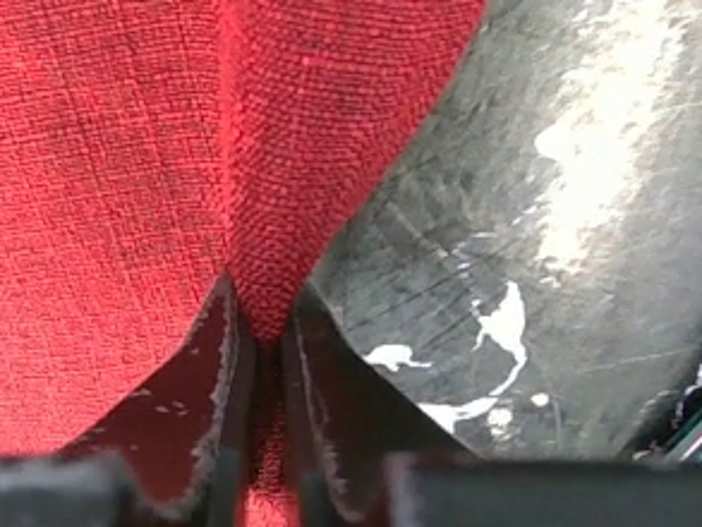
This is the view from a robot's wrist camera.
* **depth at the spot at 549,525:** 3 centimeters
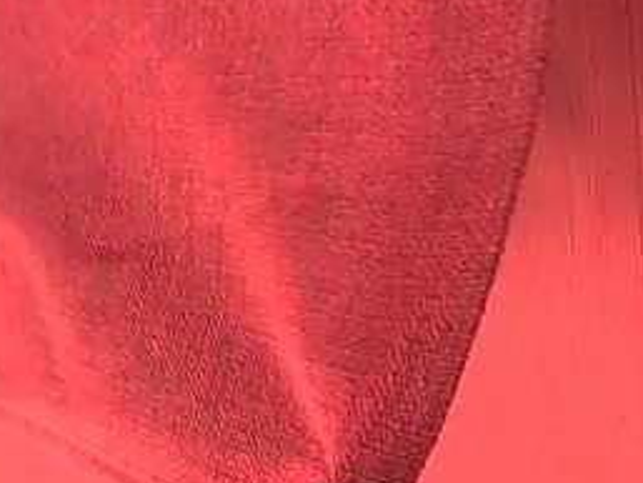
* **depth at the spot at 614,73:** 19 centimeters
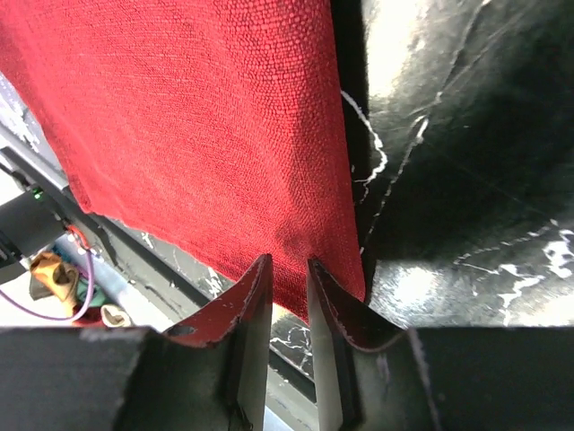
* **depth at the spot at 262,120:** 11 centimeters
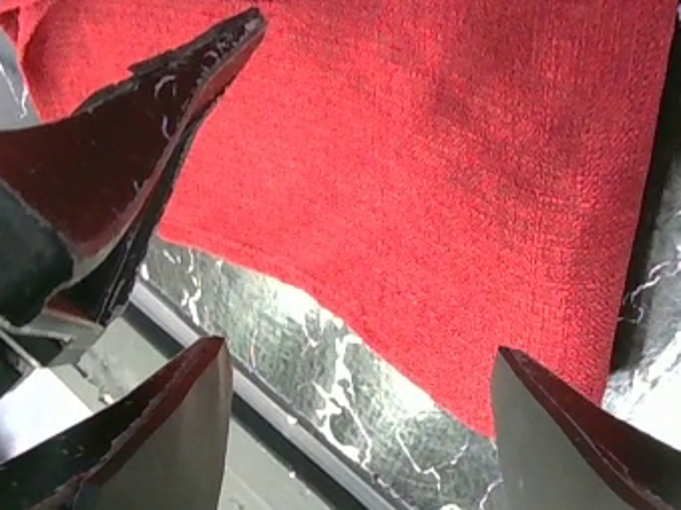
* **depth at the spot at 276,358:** 32 centimeters
